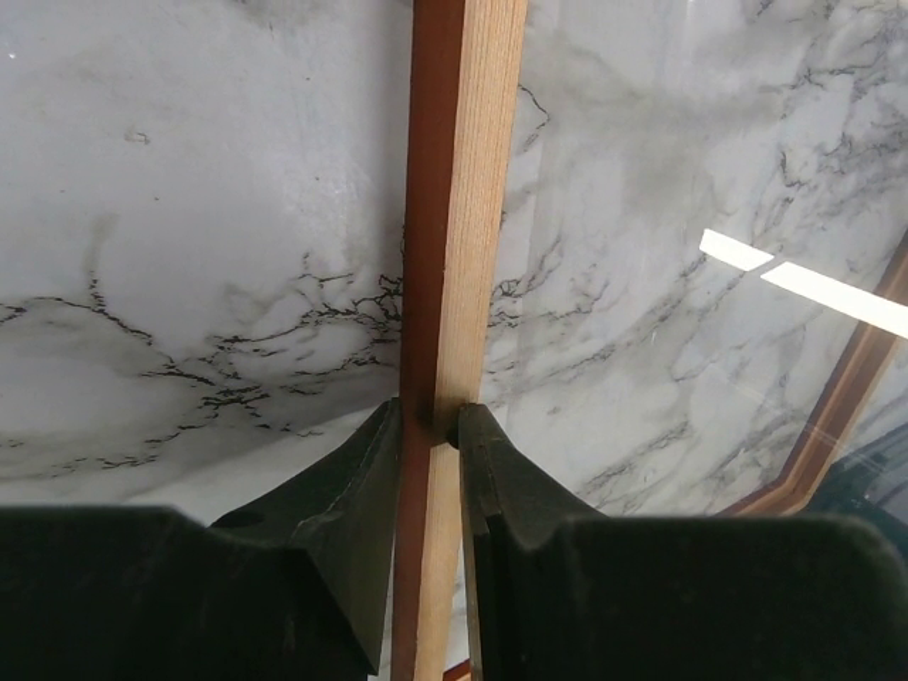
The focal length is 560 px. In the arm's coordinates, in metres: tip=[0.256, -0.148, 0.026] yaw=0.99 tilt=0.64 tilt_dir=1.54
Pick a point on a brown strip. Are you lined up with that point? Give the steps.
Brown strip: at (866, 358)
Where the gripper would land if lowered vertically: (434, 417)
Error right in the image ≈ 0.335 m
Error up in the image ≈ -0.106 m, after correcting for the viewing angle (in raw pixels, the point is above the landing spot)
Image right, in the arm's axes = (cos(yaw), sin(yaw)) = (cos(0.99), sin(0.99)) = (0.549, 0.836)
Image up, in the arm's axes = (-sin(yaw), cos(yaw)) = (-0.836, 0.549)
Move = error right · image right + error up · image up = 0.335 · (0.549, 0.836) + (-0.106) · (-0.836, 0.549) = (0.273, 0.222) m
Goal = tip + move = (0.256, -0.148) + (0.273, 0.222) = (0.529, 0.074) m
Length of the move = √(0.273² + 0.222²) = 0.352 m
Lined up (within 0.02 m)? 0.352 ≥ 0.02, so no
